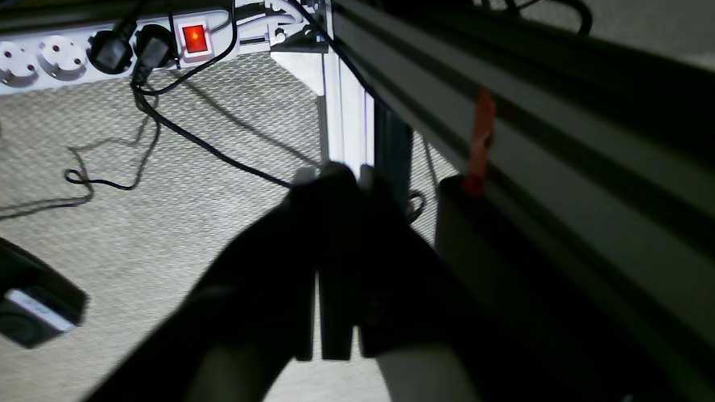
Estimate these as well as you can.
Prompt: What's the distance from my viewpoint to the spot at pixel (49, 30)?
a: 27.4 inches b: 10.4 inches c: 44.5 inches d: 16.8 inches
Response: d

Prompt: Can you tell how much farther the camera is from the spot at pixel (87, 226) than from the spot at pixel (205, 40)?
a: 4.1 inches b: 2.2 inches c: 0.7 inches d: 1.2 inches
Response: a

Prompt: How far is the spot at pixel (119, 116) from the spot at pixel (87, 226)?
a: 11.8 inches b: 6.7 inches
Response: b

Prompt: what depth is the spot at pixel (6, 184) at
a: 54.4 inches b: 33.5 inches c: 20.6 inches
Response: c

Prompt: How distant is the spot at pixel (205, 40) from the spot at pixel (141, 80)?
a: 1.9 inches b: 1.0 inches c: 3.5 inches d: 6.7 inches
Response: c

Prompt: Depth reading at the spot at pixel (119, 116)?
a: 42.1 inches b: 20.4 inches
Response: b

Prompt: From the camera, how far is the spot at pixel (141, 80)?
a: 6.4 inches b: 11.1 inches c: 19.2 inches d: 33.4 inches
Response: c

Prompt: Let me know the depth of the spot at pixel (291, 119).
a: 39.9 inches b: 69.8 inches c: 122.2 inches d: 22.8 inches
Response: d

